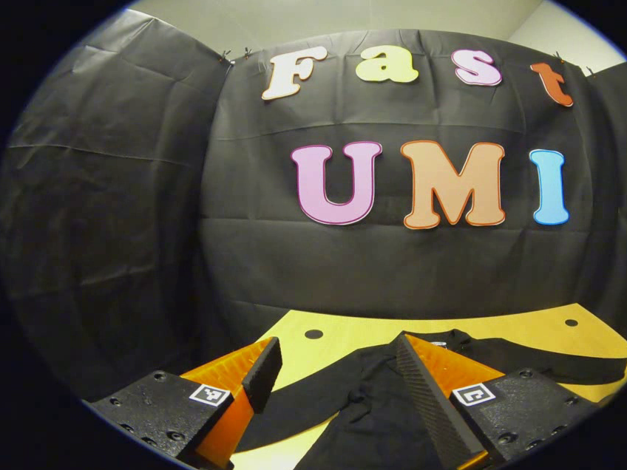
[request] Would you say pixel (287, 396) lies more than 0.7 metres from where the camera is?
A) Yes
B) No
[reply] B
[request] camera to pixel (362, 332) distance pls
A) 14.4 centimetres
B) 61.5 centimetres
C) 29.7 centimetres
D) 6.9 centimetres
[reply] B
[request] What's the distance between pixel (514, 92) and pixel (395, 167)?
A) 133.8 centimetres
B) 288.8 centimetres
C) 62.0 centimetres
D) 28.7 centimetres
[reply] C
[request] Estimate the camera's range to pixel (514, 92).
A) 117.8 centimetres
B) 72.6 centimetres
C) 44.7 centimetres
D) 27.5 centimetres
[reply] C
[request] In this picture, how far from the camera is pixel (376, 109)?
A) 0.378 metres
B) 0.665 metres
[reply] B
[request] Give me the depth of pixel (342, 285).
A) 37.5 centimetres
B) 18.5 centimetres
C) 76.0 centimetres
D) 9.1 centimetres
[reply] C
